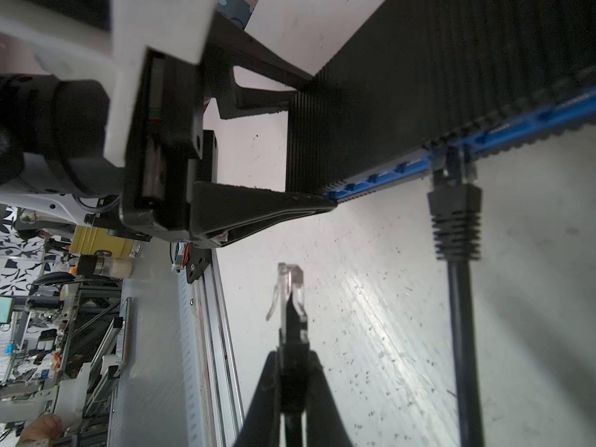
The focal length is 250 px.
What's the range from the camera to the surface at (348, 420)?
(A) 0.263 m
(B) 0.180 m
(B) 0.180 m
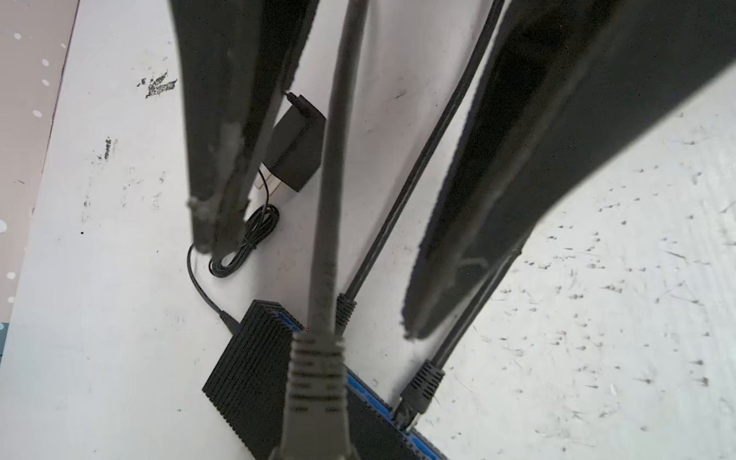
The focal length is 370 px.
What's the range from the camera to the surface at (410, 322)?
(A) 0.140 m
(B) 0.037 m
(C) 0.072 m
(C) 0.072 m
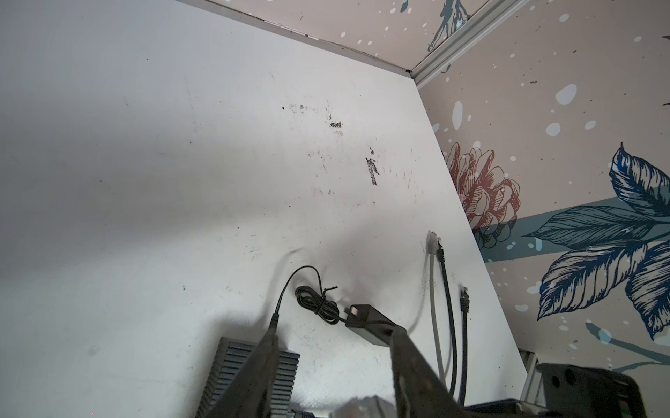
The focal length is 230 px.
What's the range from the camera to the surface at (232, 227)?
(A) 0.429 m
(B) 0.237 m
(B) 0.237 m
